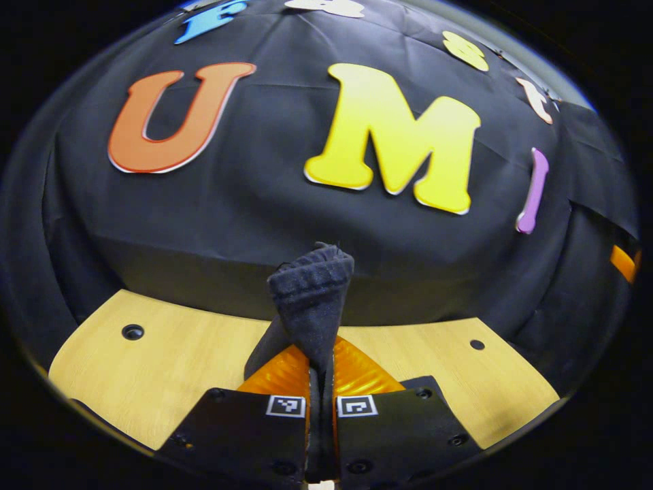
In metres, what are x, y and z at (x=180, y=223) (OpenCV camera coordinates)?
(-0.261, -0.045, 0.326)

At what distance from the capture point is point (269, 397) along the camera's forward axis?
6.4 cm

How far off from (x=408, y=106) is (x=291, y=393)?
457mm

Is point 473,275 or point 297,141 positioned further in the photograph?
point 473,275

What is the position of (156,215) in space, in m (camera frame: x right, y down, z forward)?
(-0.316, -0.065, 0.310)

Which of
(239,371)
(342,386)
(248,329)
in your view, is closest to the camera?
(342,386)

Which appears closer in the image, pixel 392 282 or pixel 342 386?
pixel 342 386

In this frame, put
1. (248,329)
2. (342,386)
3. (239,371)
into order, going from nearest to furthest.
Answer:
(342,386)
(239,371)
(248,329)

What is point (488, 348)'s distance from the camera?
15.48 inches

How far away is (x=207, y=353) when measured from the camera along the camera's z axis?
311 millimetres

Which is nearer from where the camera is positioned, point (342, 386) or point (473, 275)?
point (342, 386)

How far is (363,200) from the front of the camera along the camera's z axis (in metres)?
0.348

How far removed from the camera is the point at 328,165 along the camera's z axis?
1.057ft

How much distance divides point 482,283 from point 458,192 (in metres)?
0.312

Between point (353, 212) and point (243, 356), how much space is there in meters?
0.353

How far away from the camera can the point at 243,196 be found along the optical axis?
0.324 metres

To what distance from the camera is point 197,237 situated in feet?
1.116

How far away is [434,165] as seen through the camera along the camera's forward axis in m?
0.345

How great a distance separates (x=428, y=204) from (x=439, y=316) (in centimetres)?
35.8

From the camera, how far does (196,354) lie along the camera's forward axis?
11.76 inches

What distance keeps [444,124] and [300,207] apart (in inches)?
13.39

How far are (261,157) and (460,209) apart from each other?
15.35 inches

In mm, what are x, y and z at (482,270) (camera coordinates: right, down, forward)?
(409, 73, 460)
